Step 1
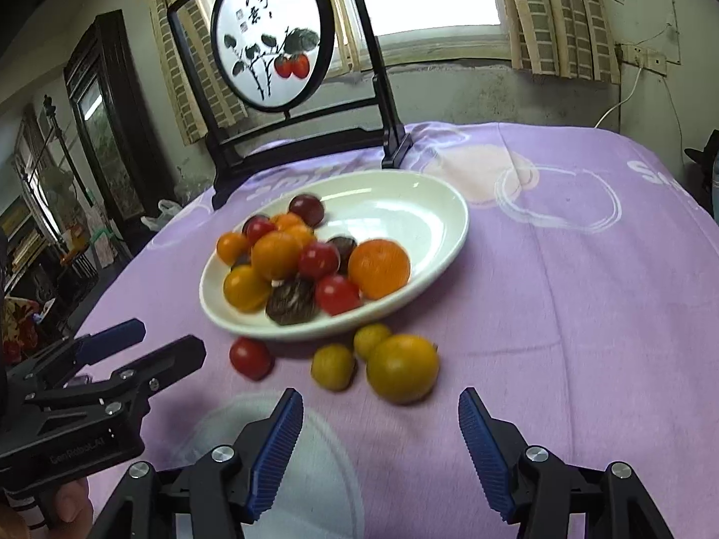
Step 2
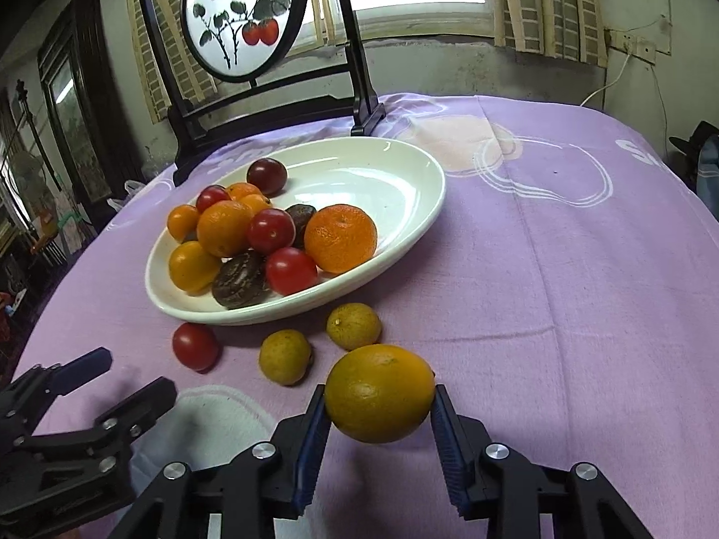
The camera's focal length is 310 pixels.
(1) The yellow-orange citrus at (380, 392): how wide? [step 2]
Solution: 1.5 inches wide.
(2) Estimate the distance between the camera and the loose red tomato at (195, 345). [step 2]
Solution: Depth: 6.1 inches.
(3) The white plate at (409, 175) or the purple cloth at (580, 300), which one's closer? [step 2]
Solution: The purple cloth is closer.
